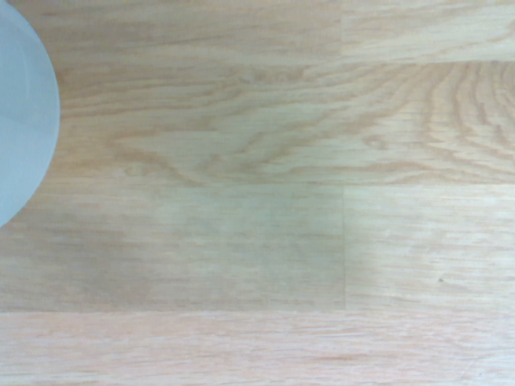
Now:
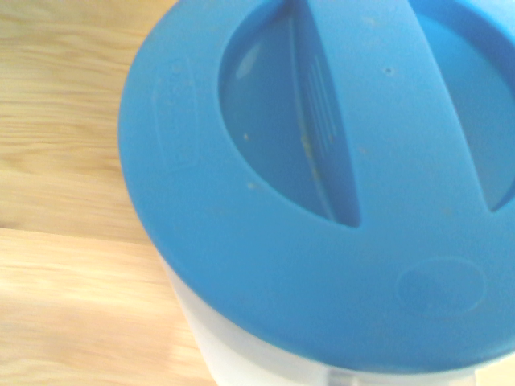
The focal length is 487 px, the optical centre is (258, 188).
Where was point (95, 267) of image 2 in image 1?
[153, 374]
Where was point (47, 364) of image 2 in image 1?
out of view
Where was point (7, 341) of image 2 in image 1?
out of view
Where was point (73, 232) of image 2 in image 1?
[95, 304]
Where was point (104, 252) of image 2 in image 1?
[166, 342]
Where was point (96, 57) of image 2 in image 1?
out of view
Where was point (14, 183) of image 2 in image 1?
out of view
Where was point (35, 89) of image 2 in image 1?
out of view
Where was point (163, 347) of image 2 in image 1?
out of view
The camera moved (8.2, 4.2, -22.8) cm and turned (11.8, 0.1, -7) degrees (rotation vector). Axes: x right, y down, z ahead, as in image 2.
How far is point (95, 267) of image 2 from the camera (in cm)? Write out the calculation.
Match in image 1: (153, 374)
Lens distortion: small
Without the rotation = (153, 374) rotated by (-11.8, -0.1, 7) degrees = (110, 484)
Disparity in y = 484 - 267 = 217 px
Pixels from centre = 484 - 188 = 296 px
Depth = (focal length * move down - pixels from centre * move ahead) / disparity = (487 * 4.2 - 296 * (-22.8)) / 217 = (2045.4 - (-6748.8)) / 217 = 8794.2 / 217 = 40.5 cm
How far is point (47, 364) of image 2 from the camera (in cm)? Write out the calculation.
Match in image 1: out of view, so can't triangulate
Estimated depth ~ 38.6 cm
